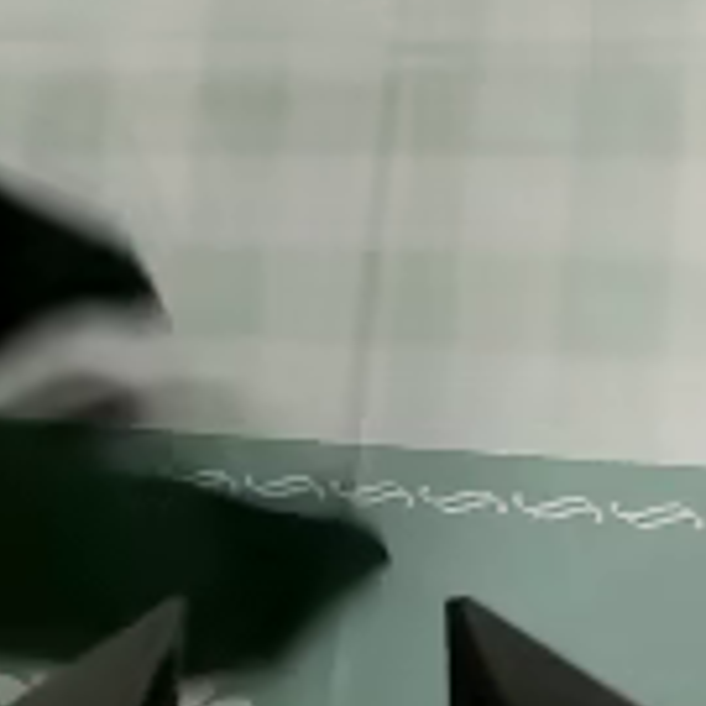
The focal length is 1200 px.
In this image, the depth of the spot at pixel 175,373 is roughly 48.8 centimeters.
The spot at pixel 405,415 sits 46.3 centimeters from the camera.
A straight line from the spot at pixel 405,415 to the spot at pixel 295,546 would be 7.3 centimeters long.
From the lens, the spot at pixel 295,546 is about 42.2 centimeters away.
